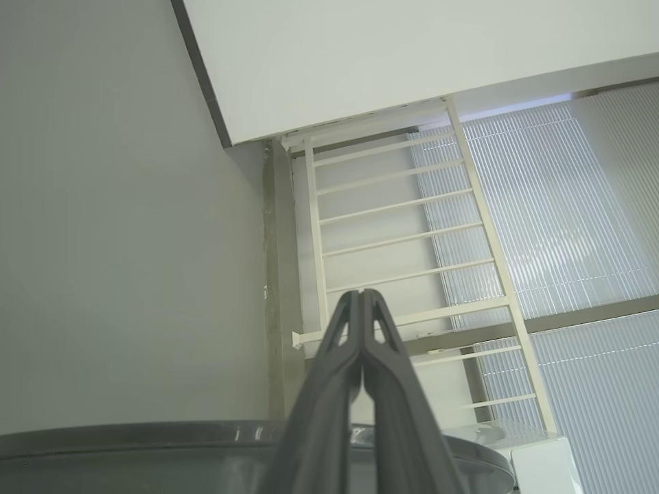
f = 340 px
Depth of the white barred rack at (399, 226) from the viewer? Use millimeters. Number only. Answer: 1265
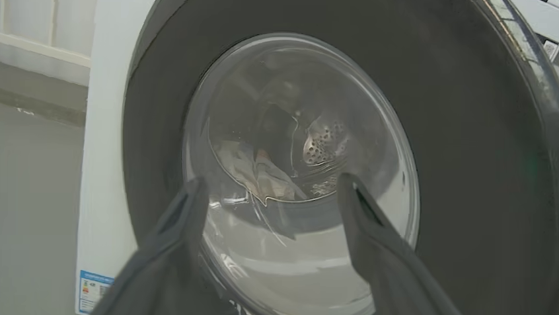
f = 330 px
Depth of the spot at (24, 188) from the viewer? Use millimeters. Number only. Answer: 790
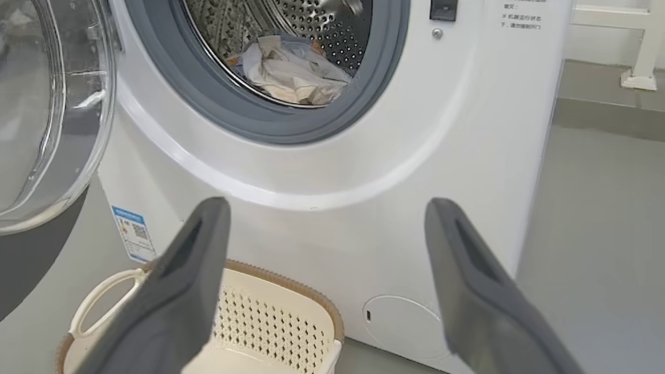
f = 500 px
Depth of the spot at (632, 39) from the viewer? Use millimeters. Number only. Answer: 1083
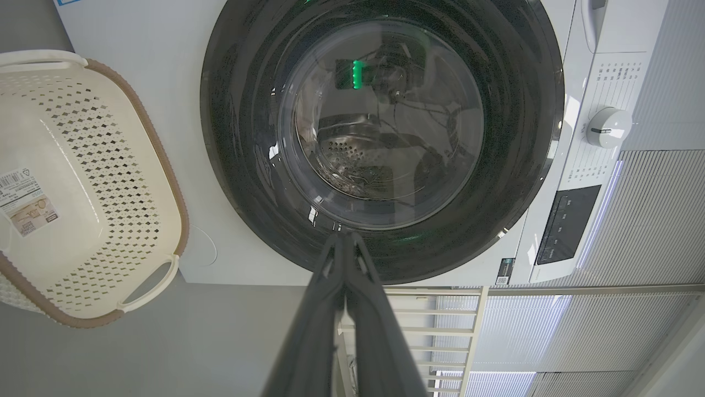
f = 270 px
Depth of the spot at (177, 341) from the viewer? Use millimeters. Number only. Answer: 553
